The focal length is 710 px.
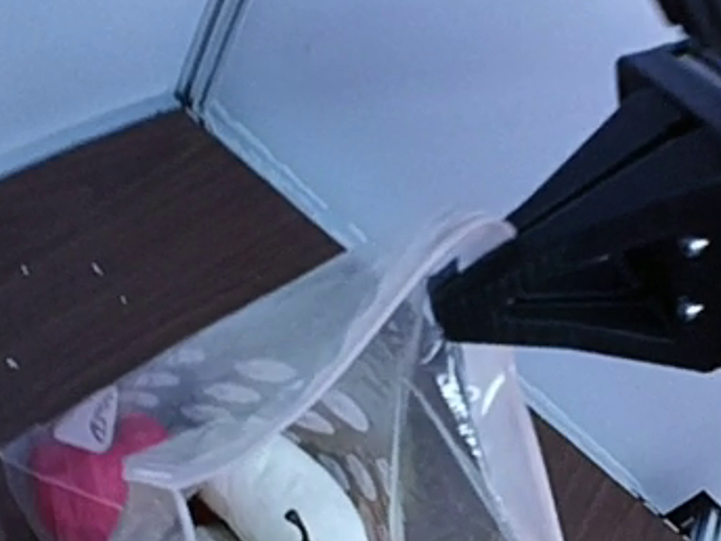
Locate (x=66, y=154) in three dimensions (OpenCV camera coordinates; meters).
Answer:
(-0.271, -0.108, 0.607)

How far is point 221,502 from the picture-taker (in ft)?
1.00

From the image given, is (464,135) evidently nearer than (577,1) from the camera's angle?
No

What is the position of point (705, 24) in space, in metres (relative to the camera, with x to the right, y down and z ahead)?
(0.067, -0.050, 0.123)

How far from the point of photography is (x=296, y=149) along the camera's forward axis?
73.6 cm

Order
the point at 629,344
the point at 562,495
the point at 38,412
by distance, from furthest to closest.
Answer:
the point at 562,495
the point at 38,412
the point at 629,344

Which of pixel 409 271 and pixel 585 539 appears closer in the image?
pixel 409 271

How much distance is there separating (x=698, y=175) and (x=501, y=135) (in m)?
0.48

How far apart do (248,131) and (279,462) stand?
1.710 feet

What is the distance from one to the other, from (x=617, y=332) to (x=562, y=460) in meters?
0.48

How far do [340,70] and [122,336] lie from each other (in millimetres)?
334

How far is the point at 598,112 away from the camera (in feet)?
1.84

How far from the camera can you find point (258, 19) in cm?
69.6

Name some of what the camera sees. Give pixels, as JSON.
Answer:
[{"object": "bag", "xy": [457, 485]}]

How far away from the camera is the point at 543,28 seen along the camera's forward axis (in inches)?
21.97

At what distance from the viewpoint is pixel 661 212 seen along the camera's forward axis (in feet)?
0.49

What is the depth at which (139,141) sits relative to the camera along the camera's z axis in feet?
2.17

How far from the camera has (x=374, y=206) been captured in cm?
71.3
